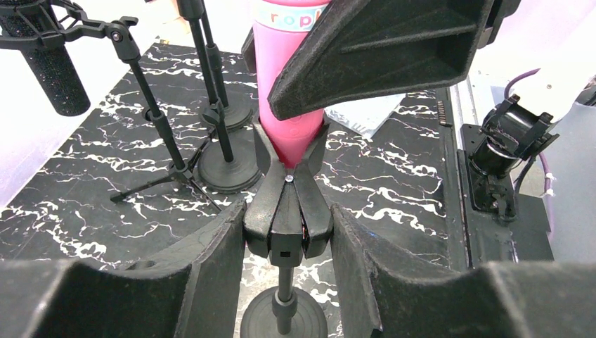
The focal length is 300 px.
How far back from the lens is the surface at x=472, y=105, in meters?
0.651 m.
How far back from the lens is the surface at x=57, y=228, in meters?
0.469 m.
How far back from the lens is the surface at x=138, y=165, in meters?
0.544 m.
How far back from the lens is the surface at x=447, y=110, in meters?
0.643 m.
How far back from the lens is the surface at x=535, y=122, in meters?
0.415 m.
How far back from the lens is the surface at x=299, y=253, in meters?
0.131 m.
